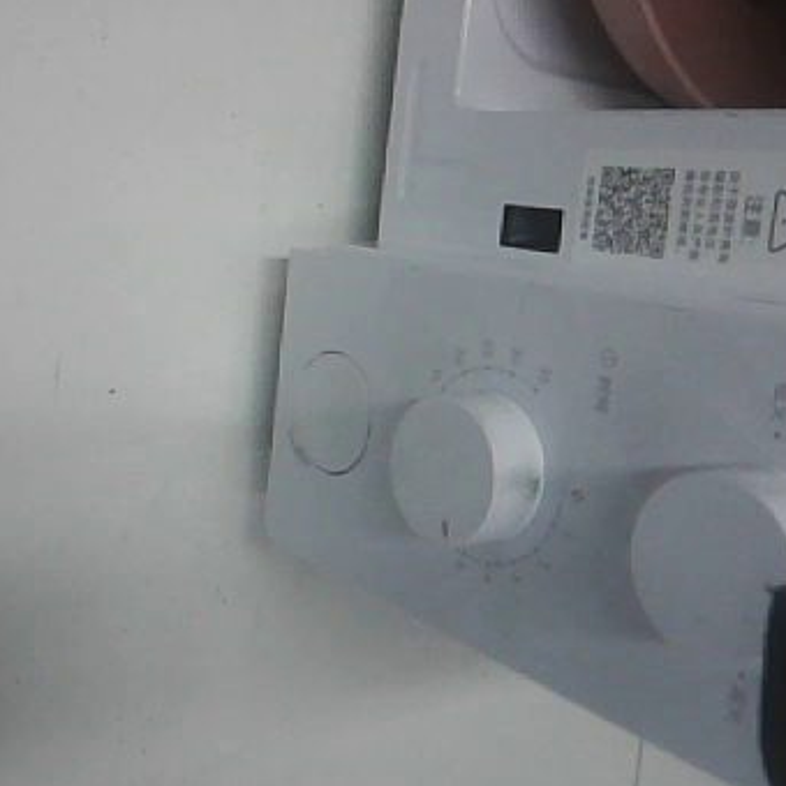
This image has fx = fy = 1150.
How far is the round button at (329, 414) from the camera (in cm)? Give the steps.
Actual span ≈ 3.4 cm
Endpoints: (329, 352), (329, 475)
Span in the image = 475 - 352 = 123 px
Depth = focal length · actual span / span in the image = 1150 · 3.4 / 123 = 31.8 cm
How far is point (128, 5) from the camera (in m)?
0.311
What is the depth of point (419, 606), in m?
0.290
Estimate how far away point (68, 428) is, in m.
0.330
